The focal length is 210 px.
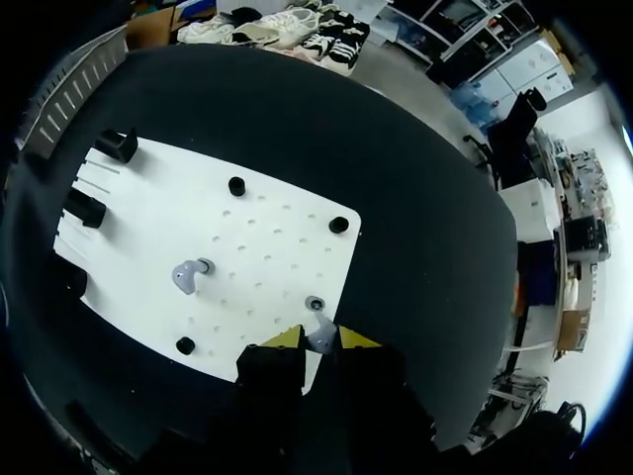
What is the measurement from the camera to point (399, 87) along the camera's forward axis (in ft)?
4.473

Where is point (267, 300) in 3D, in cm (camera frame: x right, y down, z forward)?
(-3.7, 3.6, 14.0)

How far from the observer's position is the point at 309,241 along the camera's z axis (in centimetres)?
15.3

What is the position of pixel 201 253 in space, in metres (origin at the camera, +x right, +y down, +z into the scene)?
(-0.084, 0.004, 0.129)

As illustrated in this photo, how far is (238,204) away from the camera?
141 millimetres

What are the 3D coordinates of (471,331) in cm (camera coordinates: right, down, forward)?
(20.3, 11.2, 21.2)

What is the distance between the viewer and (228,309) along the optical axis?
131 millimetres

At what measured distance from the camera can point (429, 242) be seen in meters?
0.200

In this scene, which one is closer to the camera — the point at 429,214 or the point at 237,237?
the point at 237,237

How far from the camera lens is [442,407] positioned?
0.616ft

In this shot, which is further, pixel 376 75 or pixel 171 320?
pixel 376 75

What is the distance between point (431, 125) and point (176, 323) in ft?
6.606

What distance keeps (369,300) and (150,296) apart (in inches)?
6.94

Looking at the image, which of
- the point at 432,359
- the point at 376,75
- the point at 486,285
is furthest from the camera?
the point at 376,75

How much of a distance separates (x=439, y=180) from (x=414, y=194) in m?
0.057

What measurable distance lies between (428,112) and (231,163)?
204.4 centimetres

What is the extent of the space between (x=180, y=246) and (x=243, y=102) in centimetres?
14.9

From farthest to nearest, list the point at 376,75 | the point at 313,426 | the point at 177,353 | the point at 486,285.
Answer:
the point at 376,75 > the point at 486,285 > the point at 313,426 > the point at 177,353

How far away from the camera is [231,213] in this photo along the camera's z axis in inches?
5.46

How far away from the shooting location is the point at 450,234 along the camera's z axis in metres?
0.213

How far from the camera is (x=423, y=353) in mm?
183

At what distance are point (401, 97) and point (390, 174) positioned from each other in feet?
5.813

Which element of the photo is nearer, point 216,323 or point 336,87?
point 216,323
